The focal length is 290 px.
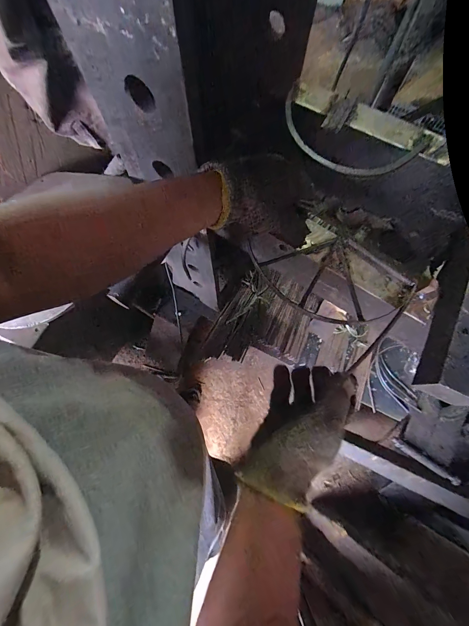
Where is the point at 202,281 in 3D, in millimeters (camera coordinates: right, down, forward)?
(-79, -77, 700)

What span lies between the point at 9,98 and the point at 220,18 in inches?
13.07

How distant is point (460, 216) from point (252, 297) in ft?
1.806

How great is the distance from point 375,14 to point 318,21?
1.631 feet

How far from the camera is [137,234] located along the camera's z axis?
0.272 m

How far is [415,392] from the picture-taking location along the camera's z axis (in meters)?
0.883

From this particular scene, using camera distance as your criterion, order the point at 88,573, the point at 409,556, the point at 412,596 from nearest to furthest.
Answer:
the point at 88,573 < the point at 412,596 < the point at 409,556

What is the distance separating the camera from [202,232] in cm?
44.7

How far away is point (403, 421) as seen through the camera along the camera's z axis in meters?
0.855

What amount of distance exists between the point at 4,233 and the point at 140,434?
0.205m

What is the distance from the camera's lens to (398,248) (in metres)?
0.586

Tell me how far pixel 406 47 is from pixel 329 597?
1.612m

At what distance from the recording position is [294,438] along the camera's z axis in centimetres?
25.7

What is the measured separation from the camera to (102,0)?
0.646 feet

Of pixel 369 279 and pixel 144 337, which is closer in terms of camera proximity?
pixel 369 279

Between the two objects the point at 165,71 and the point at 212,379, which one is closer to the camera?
the point at 165,71

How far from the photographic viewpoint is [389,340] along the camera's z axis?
2.923 feet

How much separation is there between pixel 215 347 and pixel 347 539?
0.766 meters

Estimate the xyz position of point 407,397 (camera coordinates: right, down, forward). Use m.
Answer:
(0.531, 0.259, 0.878)

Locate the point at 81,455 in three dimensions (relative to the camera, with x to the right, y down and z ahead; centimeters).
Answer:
(-11.1, 10.3, 20.8)

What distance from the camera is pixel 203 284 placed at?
71.7cm

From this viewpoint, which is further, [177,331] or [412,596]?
[177,331]

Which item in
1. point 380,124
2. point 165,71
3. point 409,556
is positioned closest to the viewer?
point 165,71
